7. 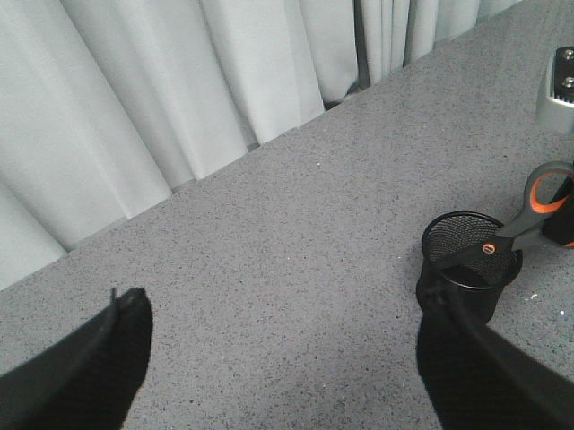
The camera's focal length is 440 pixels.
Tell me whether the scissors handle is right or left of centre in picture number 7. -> right
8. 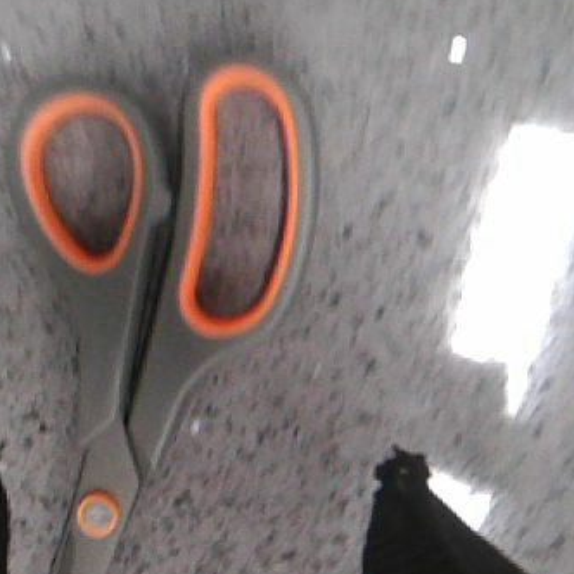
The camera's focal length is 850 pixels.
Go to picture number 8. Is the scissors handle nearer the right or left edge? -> left
